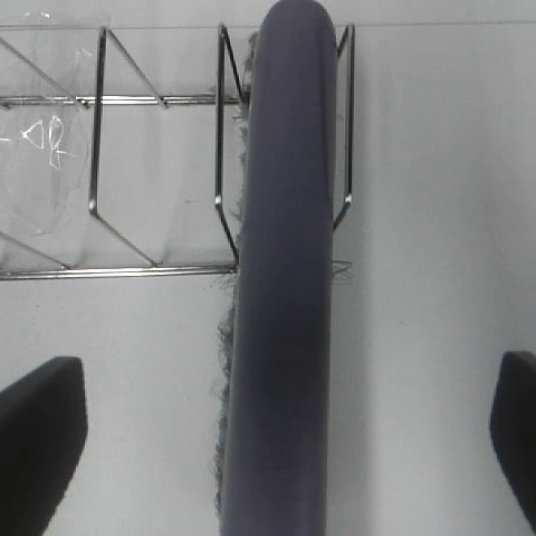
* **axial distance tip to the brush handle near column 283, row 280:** 5.3 centimeters
